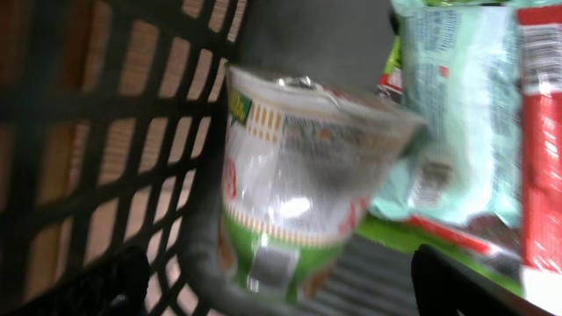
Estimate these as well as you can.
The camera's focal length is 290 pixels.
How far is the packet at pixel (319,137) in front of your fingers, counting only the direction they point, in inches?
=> Moving straight along its axis, the tool tip reaches the level of the packet at pixel (319,137) after 1.0 inches.
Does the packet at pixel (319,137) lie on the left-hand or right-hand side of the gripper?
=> In this image, the packet at pixel (319,137) sits on the gripper's right.
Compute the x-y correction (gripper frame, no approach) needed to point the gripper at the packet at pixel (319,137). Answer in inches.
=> In the gripper's frame, pointing the fingers straight at the packet at pixel (319,137) calls for a shift of 0.6 inches right and 1.3 inches up.
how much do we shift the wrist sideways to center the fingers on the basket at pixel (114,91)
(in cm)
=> To be in line with the basket at pixel (114,91), the fingertips should slide 5.5 centimetres left.
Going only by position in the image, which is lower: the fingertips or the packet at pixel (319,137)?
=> The fingertips are lower in the image.
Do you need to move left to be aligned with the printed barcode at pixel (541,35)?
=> no
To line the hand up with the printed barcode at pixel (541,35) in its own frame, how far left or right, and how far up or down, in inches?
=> The alignment correction needed for the printed barcode at pixel (541,35) in the tool frame is 4.7 inches right and 2.6 inches up.
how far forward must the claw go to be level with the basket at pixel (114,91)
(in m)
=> The along-axis distance from the fingertips to the basket at pixel (114,91) works out to 0.024 metres.
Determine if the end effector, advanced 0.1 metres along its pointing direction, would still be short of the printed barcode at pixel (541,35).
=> no
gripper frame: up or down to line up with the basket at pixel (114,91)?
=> In the gripper frame, the vertical direction toward the basket at pixel (114,91) is up.
